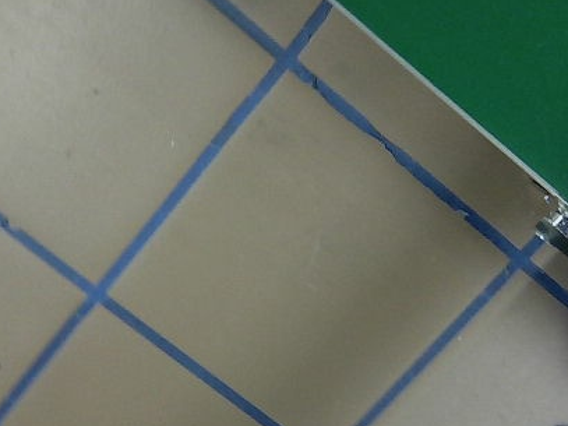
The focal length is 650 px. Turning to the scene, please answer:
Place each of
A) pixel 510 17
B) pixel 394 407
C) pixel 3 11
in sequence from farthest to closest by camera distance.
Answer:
1. pixel 394 407
2. pixel 3 11
3. pixel 510 17

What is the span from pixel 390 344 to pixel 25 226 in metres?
0.30

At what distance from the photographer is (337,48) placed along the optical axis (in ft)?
1.55

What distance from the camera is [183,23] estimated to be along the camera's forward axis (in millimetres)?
472

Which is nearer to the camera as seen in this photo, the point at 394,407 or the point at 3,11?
the point at 3,11

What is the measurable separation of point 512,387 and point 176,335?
28.0 cm

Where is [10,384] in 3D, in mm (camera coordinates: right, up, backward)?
(-229, -144, -550)

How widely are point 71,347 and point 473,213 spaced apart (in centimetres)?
34.2

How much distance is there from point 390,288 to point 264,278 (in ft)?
0.33

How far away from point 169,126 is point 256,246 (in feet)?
0.37

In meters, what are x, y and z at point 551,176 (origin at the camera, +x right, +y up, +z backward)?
(0.173, 0.023, -0.414)

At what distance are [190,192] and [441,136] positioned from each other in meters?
0.20

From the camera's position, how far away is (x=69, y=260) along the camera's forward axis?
521mm

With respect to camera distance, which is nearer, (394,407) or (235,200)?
(235,200)

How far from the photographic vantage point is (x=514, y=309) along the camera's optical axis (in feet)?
1.69

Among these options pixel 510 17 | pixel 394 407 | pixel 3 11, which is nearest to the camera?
pixel 510 17

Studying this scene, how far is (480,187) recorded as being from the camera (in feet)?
1.61

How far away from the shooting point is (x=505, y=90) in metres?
0.40

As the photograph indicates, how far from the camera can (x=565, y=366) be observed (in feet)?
1.72

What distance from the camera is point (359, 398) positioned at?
540mm

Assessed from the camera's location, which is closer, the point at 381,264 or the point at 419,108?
the point at 419,108

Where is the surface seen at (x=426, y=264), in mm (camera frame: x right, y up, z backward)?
(112, -41, -509)

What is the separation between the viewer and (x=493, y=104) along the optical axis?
0.40 m
